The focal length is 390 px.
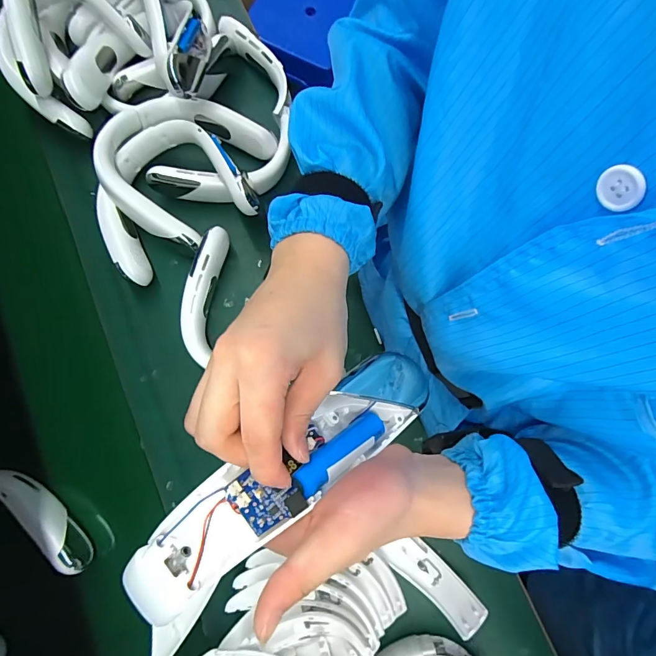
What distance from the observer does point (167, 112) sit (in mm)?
572

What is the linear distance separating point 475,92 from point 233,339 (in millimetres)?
182

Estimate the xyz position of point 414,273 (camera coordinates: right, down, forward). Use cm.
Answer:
(6.4, -4.1, 29.3)

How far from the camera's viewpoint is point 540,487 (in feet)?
0.717

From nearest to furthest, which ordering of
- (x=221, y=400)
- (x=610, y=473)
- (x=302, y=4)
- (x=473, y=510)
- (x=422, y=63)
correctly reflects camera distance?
(x=221, y=400) → (x=473, y=510) → (x=610, y=473) → (x=422, y=63) → (x=302, y=4)

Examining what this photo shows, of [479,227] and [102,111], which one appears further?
[102,111]

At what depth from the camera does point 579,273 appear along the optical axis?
0.188 m

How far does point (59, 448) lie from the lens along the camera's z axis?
578 millimetres

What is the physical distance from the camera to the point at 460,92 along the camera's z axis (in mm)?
210

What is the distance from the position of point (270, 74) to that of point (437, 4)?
0.452m

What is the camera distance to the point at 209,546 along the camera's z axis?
22.3cm

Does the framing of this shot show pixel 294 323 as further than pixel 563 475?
No

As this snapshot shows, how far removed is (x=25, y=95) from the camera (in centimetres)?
56.9

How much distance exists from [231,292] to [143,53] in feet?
1.257

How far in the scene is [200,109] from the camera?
22.62 inches

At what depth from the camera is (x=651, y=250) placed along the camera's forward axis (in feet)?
0.539

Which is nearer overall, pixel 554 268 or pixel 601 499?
pixel 554 268

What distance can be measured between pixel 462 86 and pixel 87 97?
547 mm

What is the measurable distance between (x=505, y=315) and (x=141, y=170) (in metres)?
0.579

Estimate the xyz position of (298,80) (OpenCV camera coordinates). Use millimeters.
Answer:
(-81, -678, 1072)

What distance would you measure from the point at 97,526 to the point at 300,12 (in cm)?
123.9

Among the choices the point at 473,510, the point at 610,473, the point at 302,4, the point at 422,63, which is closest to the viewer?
the point at 473,510

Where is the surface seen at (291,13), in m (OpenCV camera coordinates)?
(-0.096, -0.819, 1.021)
